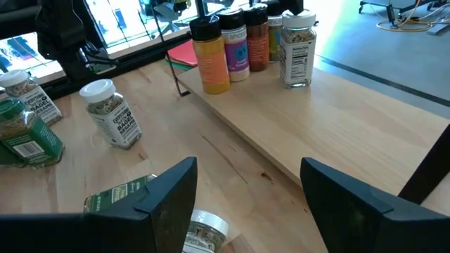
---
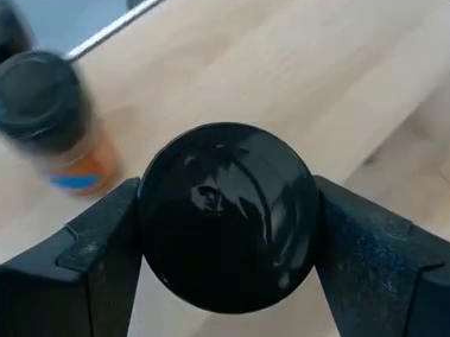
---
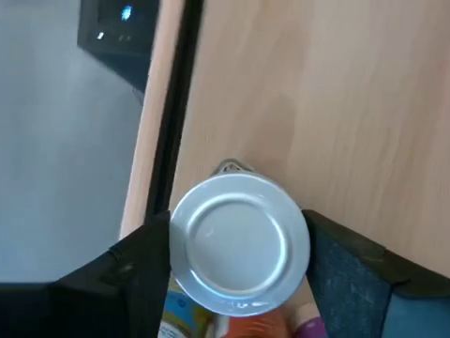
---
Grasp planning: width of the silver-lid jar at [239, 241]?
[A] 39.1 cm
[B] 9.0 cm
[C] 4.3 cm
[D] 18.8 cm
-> C
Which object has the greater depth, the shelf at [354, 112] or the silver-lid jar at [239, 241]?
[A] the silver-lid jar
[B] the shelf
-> B
